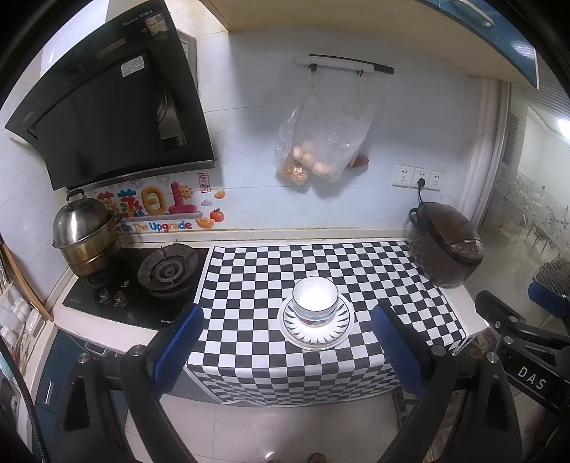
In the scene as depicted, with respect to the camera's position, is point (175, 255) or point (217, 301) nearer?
point (217, 301)

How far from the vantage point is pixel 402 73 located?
1.608ft

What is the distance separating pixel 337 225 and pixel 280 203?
0.251 m

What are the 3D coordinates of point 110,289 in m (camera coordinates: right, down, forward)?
(-0.668, 0.185, 0.618)

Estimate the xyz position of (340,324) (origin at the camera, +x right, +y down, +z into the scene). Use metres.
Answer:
(0.141, 0.217, 0.531)

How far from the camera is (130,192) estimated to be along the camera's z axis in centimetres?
73.8

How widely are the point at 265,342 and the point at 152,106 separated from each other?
26.16 inches

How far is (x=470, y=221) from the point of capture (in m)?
0.671

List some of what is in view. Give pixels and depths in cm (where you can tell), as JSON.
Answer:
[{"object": "rice cooker", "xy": [445, 244], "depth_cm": 55.1}, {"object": "steel pot", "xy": [86, 235]}, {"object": "plastic bag", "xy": [322, 142], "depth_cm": 61.0}, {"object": "white bowl", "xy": [315, 297], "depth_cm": 49.8}, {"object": "checkered cloth", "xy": [271, 271], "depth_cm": 74.3}, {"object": "striped plate", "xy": [317, 329], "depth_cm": 52.8}]

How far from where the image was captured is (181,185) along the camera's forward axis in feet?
2.439

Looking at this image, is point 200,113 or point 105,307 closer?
point 200,113

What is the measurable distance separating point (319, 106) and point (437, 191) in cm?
62.6

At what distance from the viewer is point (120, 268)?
0.715m

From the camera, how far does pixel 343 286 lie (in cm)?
68.2

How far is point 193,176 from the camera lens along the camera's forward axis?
0.726 meters

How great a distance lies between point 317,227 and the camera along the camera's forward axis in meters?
0.880

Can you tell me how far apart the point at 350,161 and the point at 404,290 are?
0.465 meters

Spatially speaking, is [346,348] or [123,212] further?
[123,212]
